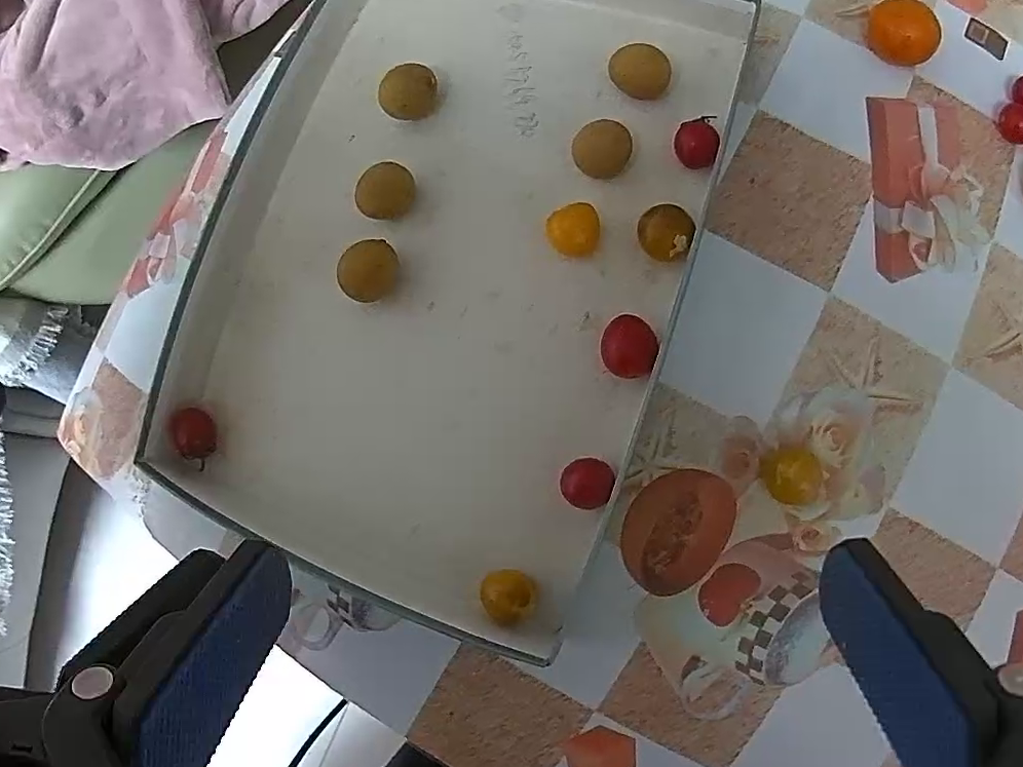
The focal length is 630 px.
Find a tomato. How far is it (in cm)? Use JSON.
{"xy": [628, 339], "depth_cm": 23.8}
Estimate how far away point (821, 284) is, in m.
0.248
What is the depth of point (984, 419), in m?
0.227
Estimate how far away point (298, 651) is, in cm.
26.1
